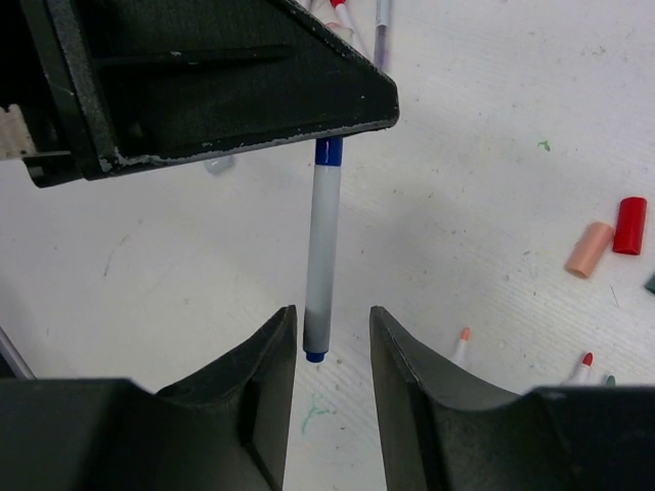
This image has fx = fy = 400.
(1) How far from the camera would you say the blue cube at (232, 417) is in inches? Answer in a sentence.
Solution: There isn't a blue cube in this view.
(2) Where in the image can you see a slim white pen?
Solution: (324, 246)
(3) From the camera, how far is the spot at pixel (582, 141) in inches? Answer in a sentence.
Solution: It's 9.4 inches away.
(4) Depth to the spot at pixel (536, 383), please. In inches, please. Tell me briefly.
Solution: Roughly 8.7 inches.
